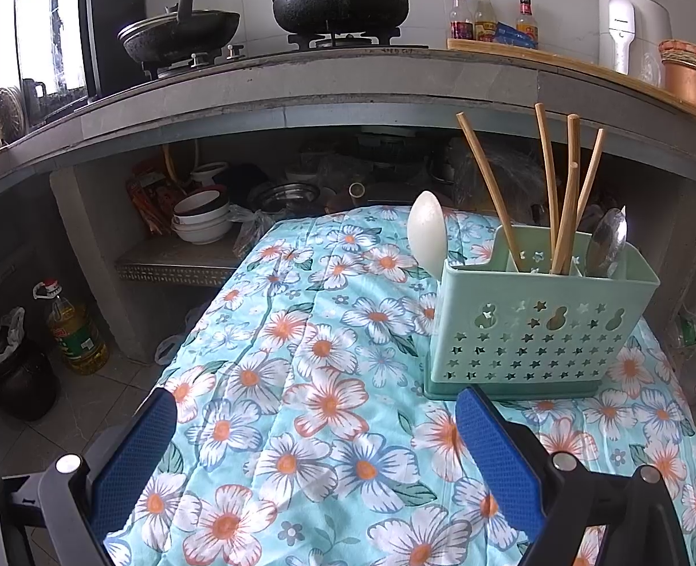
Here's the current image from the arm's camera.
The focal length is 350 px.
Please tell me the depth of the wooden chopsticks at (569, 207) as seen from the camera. 6.9 in
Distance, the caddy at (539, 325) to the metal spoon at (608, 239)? 3.3 in
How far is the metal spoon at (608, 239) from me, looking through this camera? 7.8 in
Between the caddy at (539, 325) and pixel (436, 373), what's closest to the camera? The caddy at (539, 325)
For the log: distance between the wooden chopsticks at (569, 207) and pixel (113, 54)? 47.2 in
